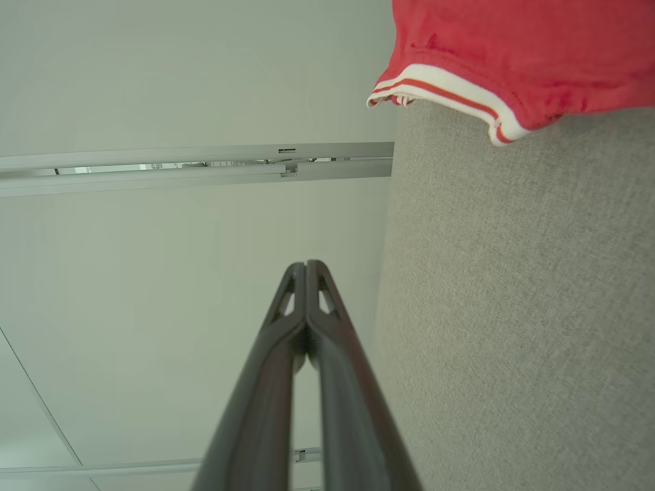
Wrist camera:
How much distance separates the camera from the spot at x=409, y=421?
Around 37.4cm.
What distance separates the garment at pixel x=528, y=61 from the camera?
13.6cm, roughly.
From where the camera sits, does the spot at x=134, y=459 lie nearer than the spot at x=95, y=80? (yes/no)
no
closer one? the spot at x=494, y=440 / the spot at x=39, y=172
The closer one is the spot at x=494, y=440.
